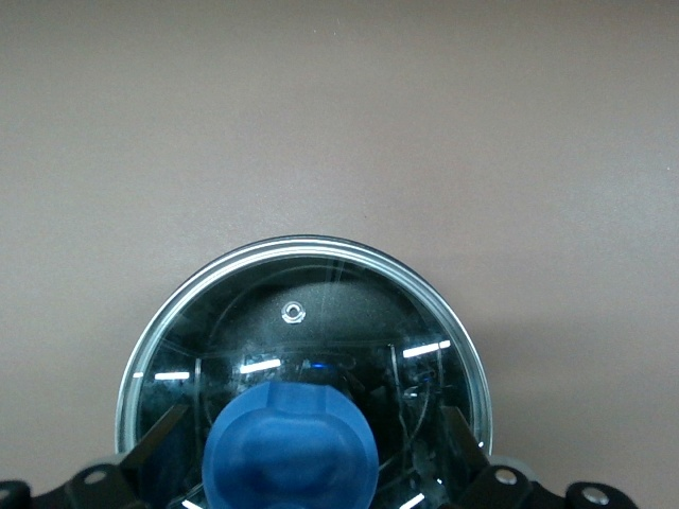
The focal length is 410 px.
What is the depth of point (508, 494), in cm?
9.7
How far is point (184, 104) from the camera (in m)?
0.286
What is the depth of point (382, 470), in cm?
20.5
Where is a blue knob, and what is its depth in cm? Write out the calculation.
Pixel: (290, 451)
Opposite edges: (205, 445), (376, 445)
Span in the image = 376 - 205 = 171 px
Physical span: about 5.8 cm
Distance from the camera = focal length * physical span / span in the image = 410 * 5.8 / 171 = 13.9 cm
